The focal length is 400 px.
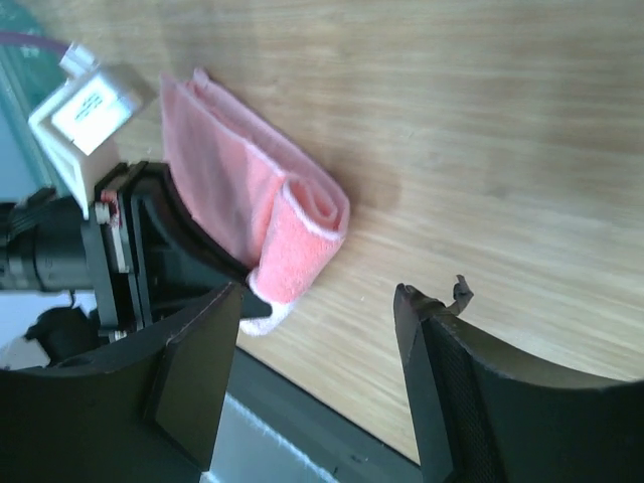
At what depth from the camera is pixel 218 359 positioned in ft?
0.39

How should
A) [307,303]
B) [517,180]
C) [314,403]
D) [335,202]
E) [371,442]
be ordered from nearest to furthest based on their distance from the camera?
1. [517,180]
2. [335,202]
3. [307,303]
4. [371,442]
5. [314,403]

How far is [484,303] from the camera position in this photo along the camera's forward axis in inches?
8.36

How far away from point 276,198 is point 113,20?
0.23m

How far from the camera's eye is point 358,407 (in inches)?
13.33

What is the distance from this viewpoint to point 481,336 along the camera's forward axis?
91 millimetres

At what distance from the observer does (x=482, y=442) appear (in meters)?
0.07

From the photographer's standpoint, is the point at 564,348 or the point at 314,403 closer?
the point at 564,348

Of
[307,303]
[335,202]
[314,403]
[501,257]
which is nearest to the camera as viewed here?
[501,257]

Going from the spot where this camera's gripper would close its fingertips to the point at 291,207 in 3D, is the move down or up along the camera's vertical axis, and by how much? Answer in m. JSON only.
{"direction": "up", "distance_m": 0.036}

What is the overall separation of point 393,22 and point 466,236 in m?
0.11

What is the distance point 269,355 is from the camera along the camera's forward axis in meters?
0.40

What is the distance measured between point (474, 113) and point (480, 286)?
0.09 m

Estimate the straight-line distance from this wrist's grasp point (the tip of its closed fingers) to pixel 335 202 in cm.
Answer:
9.2

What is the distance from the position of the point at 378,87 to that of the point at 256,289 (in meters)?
0.15

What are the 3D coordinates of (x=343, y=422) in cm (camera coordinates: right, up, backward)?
(1.9, -16.8, -36.3)

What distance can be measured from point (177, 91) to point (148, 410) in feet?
0.91

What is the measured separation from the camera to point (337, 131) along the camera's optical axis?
0.22m

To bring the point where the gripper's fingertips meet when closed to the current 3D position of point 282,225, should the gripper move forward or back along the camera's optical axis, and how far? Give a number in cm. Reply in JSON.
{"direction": "forward", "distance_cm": 7.8}

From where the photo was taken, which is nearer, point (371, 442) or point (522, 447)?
point (522, 447)

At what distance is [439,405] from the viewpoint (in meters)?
0.09

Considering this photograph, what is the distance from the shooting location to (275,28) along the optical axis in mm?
219

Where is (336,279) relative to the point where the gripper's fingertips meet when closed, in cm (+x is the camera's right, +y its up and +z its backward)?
(1.2, -0.9, -13.2)

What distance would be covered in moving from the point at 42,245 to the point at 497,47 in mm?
247

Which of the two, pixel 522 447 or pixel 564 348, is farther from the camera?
pixel 564 348

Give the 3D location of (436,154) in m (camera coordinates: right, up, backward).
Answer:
(0.055, 0.042, -0.192)

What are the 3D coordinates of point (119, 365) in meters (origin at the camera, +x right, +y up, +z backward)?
(-0.035, -0.021, -0.067)
